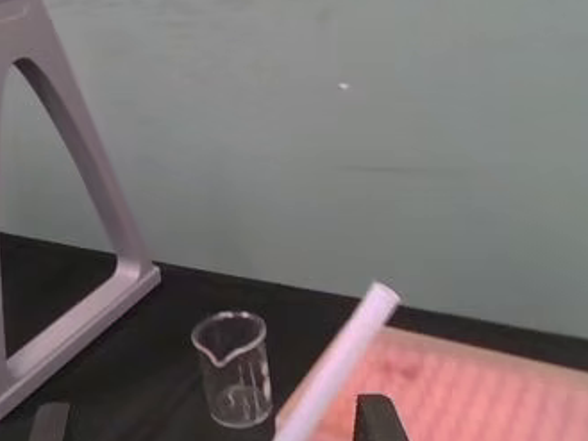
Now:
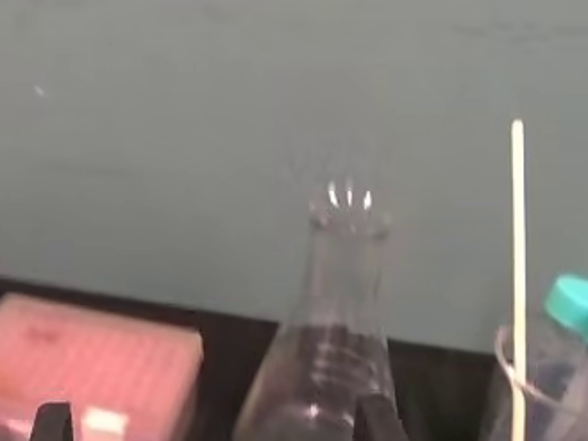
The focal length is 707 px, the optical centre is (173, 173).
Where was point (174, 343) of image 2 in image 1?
[573, 391]
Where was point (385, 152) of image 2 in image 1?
out of view
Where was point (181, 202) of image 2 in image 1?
[517, 204]
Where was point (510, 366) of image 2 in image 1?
out of view
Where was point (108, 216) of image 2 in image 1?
[427, 221]
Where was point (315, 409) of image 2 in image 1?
out of view
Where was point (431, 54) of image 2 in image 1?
out of view
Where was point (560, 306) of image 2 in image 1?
out of view
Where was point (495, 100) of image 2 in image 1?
out of view
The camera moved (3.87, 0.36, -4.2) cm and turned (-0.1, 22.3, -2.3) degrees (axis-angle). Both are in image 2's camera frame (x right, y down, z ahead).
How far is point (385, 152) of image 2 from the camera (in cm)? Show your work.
In image 1: out of view, so can't triangulate
Depth by eye ≈ 68.6 cm
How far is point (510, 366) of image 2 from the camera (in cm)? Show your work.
In image 1: out of view, so can't triangulate
Depth by eye ≈ 30.4 cm
